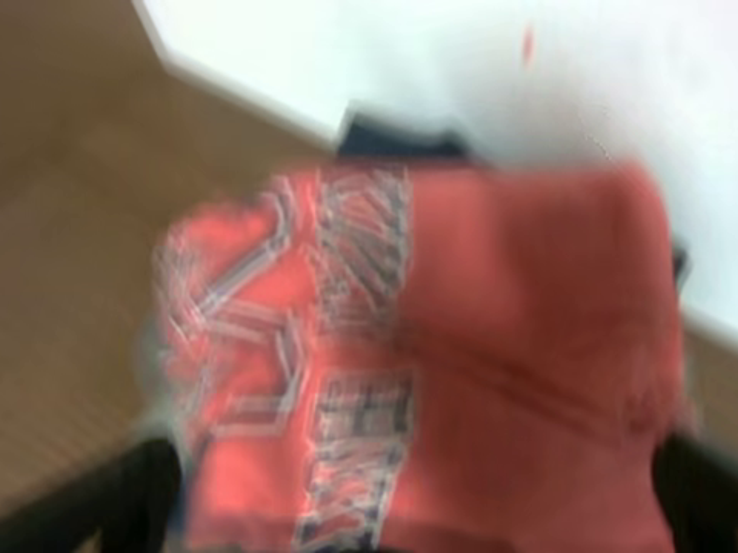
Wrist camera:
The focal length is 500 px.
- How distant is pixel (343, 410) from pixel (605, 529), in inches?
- ~4.6 in
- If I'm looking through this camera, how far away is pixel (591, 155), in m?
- Approximately 0.309 m.
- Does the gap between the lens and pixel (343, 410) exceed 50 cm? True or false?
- false
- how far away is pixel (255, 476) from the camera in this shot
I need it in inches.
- About 8.3 in from the camera.
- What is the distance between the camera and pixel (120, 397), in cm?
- Depth: 36.4 cm.
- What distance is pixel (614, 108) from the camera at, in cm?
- Its depth is about 27.4 cm.
